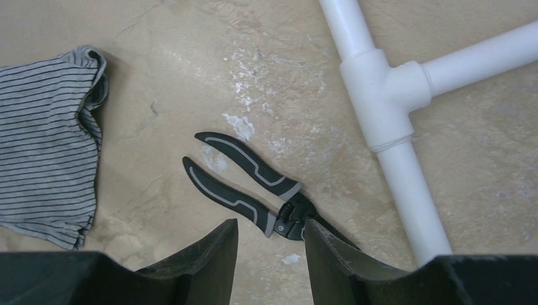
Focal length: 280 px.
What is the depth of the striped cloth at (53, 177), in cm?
29.5
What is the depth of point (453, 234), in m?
0.21
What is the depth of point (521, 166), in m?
0.20
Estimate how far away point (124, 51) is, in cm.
26.6
